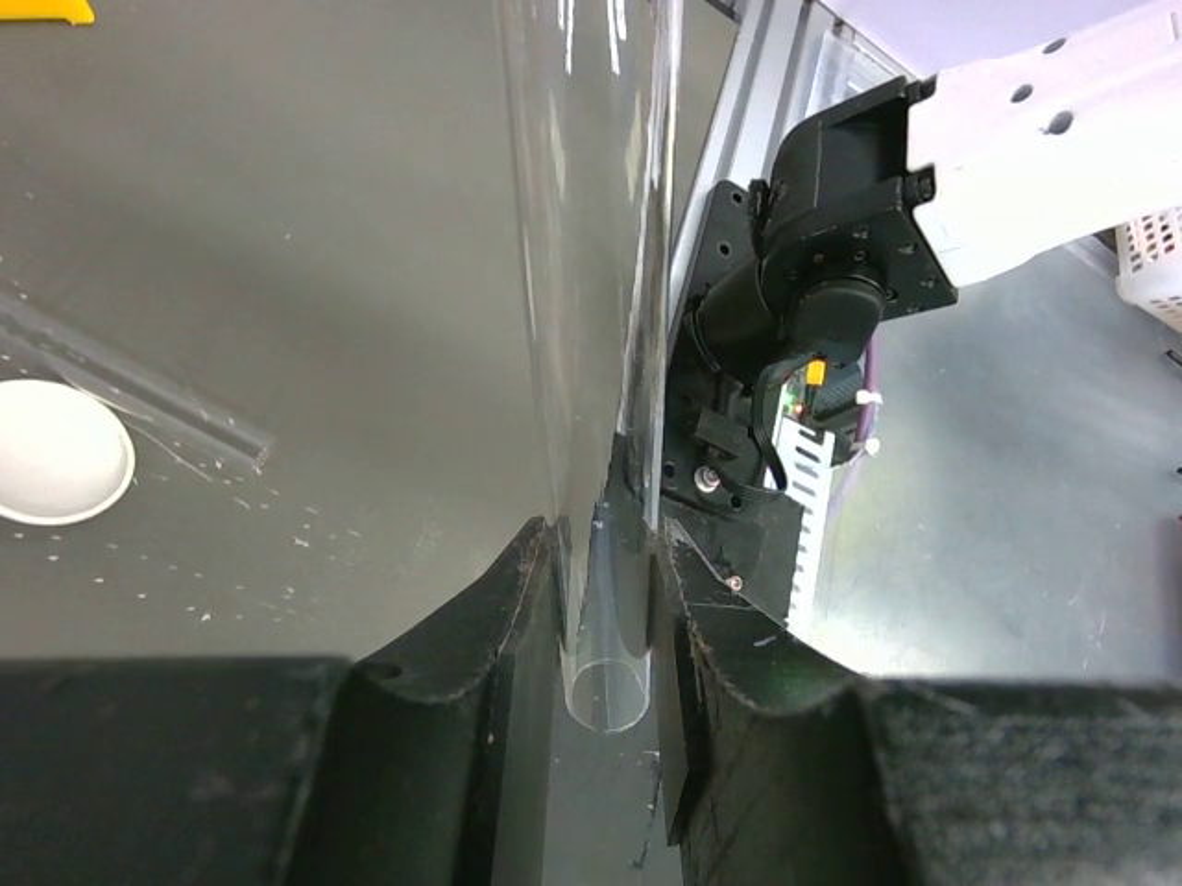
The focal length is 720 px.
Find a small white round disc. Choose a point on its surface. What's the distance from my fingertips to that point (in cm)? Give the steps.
Where the fingertips would meet: pixel (604, 537), depth ~ 14.9 cm
Small white round disc: pixel (67, 453), depth ~ 24.1 cm
Forward = object depth - fingertip depth = 24.1 - 14.9 = 9.2 cm
Right of the fingertips ~ -18.1 cm
Down from the fingertips ~ -1.6 cm
Total distance = sqrt(forward**2 + right**2 + down**2) = sqrt(9.2**2 + (-18.1)**2 + (-1.6)**2) = 20.4 cm
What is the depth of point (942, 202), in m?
0.244
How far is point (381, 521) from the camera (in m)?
0.296
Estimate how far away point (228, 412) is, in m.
0.280
